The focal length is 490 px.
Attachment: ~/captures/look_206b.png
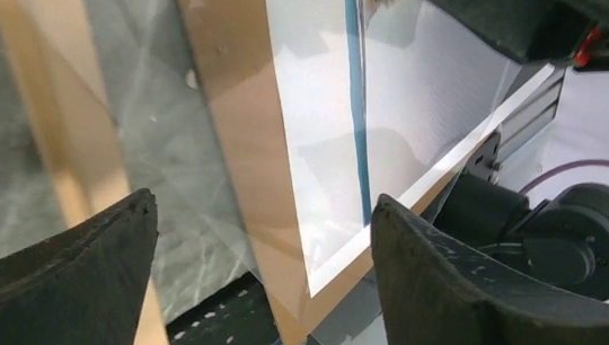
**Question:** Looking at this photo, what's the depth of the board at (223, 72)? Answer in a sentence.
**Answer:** The depth is 7.8 in.

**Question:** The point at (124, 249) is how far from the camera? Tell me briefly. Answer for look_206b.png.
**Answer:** Approximately 4.6 in.

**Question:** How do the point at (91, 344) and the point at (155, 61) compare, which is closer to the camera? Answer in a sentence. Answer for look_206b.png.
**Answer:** It's the point at (91, 344).

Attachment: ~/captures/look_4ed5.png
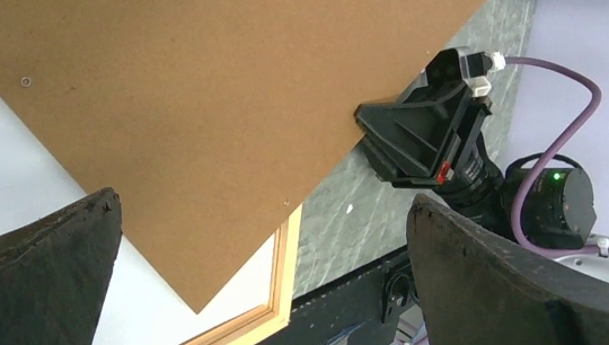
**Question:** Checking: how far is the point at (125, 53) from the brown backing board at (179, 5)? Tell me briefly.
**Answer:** Straight line: 1.6 in.

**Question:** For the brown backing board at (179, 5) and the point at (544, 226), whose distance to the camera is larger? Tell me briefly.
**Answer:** The point at (544, 226), I'd say.

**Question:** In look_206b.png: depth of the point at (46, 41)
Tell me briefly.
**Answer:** 5.2 in or so.

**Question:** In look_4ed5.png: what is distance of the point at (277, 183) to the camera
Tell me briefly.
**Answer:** Depth: 13.6 in.

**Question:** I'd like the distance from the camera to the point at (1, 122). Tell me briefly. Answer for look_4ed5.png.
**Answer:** 8.5 in or so.

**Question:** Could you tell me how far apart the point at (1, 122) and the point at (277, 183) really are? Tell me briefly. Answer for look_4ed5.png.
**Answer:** Just about 7.1 in.

